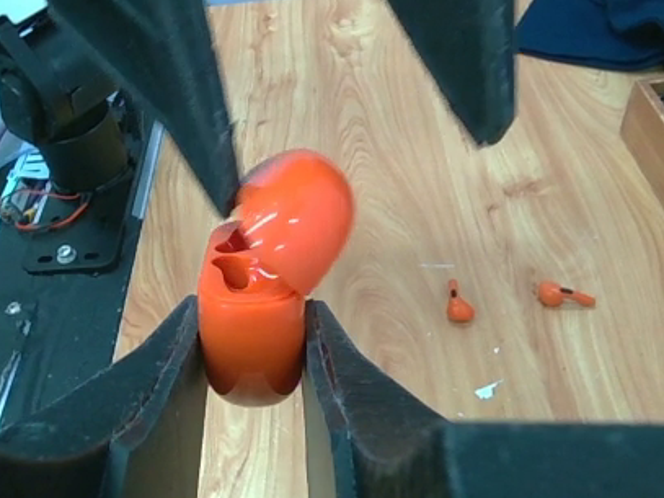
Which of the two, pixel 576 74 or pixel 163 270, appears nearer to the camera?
pixel 163 270

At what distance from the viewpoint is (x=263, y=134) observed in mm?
532

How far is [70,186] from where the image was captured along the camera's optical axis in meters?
0.471

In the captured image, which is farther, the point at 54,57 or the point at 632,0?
the point at 632,0

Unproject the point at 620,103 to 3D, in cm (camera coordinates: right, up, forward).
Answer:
(23.1, 11.7, 52.1)

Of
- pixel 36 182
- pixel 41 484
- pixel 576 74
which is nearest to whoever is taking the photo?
pixel 41 484

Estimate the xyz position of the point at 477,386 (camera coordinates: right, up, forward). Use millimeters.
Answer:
(82, -78, 370)

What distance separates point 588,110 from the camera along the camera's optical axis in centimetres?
51.8

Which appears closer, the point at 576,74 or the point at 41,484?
the point at 41,484

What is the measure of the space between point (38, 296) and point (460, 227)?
299 millimetres

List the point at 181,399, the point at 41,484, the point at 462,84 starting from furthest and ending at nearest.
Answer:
the point at 462,84, the point at 181,399, the point at 41,484

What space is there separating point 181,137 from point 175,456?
69mm

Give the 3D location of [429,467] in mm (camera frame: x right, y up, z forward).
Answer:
(6, -13, 39)

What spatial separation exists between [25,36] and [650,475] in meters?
0.428

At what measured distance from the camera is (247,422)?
0.364 metres

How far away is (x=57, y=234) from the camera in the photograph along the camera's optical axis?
0.463 meters

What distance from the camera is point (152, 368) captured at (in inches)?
3.87

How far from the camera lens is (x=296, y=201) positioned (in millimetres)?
122

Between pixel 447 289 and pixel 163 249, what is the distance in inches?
7.96

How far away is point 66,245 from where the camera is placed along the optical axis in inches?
17.87

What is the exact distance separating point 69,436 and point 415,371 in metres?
0.322

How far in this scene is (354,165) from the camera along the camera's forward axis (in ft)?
1.635

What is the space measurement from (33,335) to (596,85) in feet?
1.568
